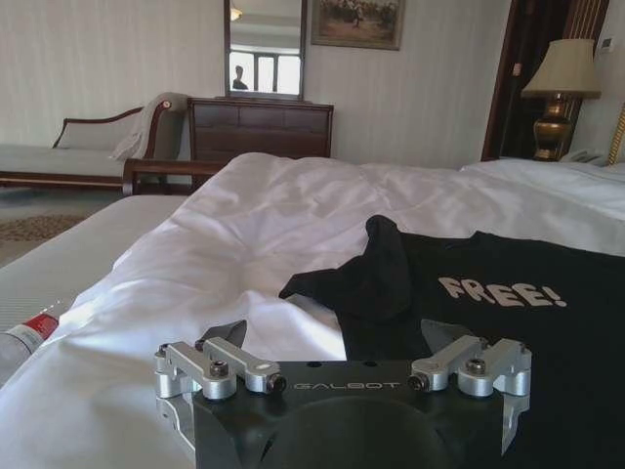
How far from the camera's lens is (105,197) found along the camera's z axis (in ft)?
10.69

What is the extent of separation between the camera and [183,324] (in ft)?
1.16

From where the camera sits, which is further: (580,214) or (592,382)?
(580,214)

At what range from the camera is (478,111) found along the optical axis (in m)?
3.66

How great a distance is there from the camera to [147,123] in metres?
2.81

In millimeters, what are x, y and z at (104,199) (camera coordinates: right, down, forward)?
(-1765, -334, 3221)

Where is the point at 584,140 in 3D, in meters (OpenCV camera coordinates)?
(1.751, -0.644, 2.475)

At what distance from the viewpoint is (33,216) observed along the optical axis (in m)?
2.71

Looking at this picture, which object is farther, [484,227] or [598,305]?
[484,227]

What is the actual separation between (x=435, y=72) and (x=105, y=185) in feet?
9.81

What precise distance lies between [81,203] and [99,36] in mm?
1441

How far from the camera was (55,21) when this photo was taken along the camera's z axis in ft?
10.39

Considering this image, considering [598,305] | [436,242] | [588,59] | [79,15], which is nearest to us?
[598,305]

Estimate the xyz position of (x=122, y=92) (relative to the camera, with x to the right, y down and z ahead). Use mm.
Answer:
(-1699, -1302, 3379)

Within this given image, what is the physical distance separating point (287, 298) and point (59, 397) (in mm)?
257

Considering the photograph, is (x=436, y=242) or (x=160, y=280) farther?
(x=436, y=242)

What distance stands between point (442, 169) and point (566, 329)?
1.34m

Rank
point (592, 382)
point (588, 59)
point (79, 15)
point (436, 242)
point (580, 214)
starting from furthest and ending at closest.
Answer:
1. point (79, 15)
2. point (588, 59)
3. point (580, 214)
4. point (436, 242)
5. point (592, 382)

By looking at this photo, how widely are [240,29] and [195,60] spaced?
471mm

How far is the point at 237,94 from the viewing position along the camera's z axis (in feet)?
11.24

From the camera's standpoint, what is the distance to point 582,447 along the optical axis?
0.29m

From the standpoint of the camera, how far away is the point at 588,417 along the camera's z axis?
319mm

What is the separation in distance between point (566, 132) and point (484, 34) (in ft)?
5.14
